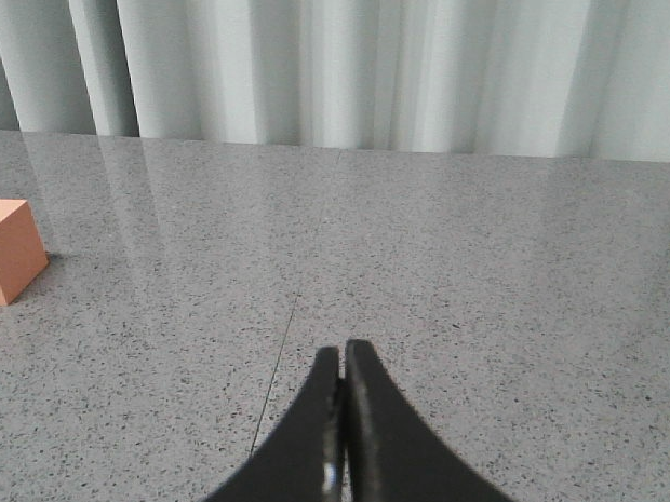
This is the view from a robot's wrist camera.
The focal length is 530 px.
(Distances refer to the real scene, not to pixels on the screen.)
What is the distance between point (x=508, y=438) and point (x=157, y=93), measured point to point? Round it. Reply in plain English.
Point (x=508, y=438) and point (x=157, y=93) are 61cm apart.
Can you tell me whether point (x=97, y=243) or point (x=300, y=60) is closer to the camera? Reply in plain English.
Weighing point (x=97, y=243) against point (x=300, y=60) for camera distance, the nearer is point (x=97, y=243).
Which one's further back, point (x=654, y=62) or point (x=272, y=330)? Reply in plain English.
Comparing how far point (x=654, y=62) and point (x=272, y=330) are from the camera, the farther is point (x=654, y=62).
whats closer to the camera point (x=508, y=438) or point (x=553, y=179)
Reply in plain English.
Of the two, point (x=508, y=438) and point (x=553, y=179), the one nearest the camera is point (x=508, y=438).
